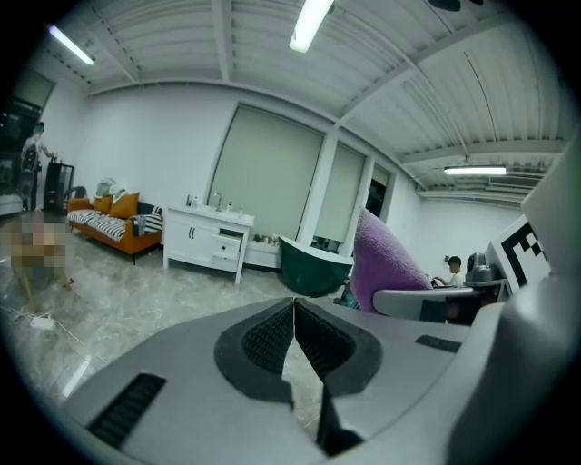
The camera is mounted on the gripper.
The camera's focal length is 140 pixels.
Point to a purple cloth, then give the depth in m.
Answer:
385,263, 0.13 m
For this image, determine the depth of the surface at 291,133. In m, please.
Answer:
1.98 m
